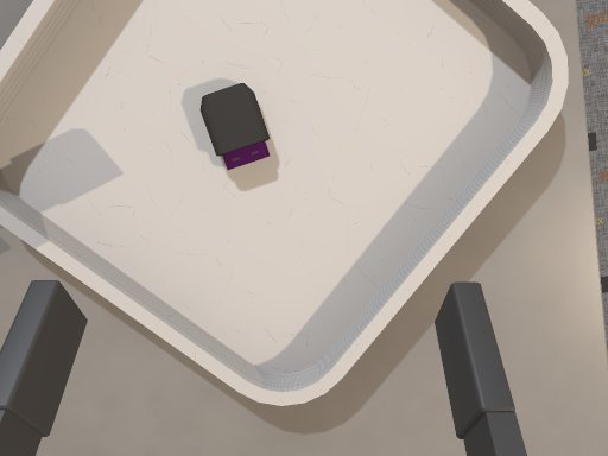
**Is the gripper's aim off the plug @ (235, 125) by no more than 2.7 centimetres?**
no

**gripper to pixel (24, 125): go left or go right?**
left

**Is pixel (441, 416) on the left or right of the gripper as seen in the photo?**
right

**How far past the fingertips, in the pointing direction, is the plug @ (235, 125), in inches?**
5.0 inches

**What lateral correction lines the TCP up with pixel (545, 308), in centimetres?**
15.5 centimetres to the right

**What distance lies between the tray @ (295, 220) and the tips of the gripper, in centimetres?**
13.3 centimetres

